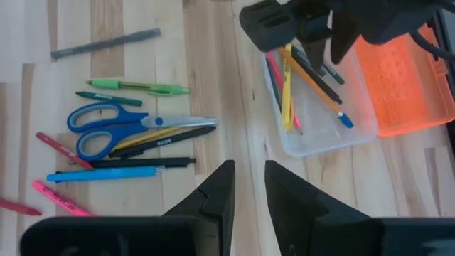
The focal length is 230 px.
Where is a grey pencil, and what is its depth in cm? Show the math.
Pixel: (144, 35)
Endpoints: (51, 56), (160, 31)
Apparent size = √((160 - 51)² + (56 - 31)²) = 112 px
Actual size ≈ 15.3 cm
Depth = focal length · actual size / apparent size = 230 · 15.3 / 112 = 31.4 cm
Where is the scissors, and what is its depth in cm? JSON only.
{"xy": [136, 121], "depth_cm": 30.8}
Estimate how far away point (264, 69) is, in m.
0.341
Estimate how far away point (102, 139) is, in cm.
30.5
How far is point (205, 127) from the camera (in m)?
0.320
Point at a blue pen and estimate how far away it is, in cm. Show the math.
Pixel: (125, 173)
Endpoints: (47, 177), (157, 170)
Apparent size = √((157 - 47)² + (177 - 170)²) = 110 px
Actual size ≈ 13.2 cm
Depth = focal length · actual size / apparent size = 230 · 13.2 / 110 = 27.6 cm
